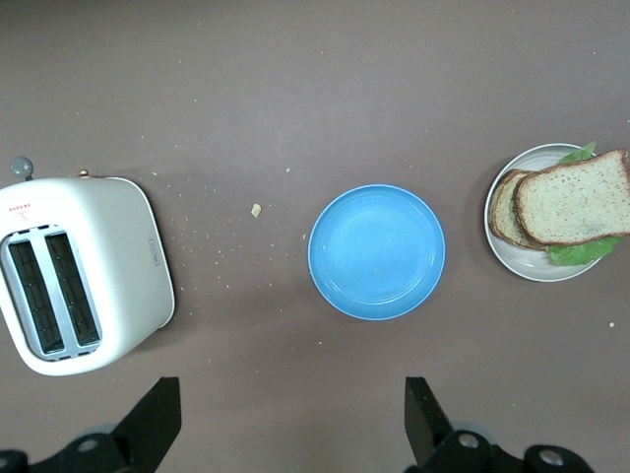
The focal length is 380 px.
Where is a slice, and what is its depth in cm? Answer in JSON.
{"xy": [574, 202], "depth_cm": 50.5}
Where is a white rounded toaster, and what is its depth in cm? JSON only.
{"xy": [86, 286], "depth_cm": 41.1}
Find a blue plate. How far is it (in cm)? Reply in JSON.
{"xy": [377, 251], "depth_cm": 56.7}
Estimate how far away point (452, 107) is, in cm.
54.7
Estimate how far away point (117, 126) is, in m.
0.548
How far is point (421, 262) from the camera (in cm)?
56.8
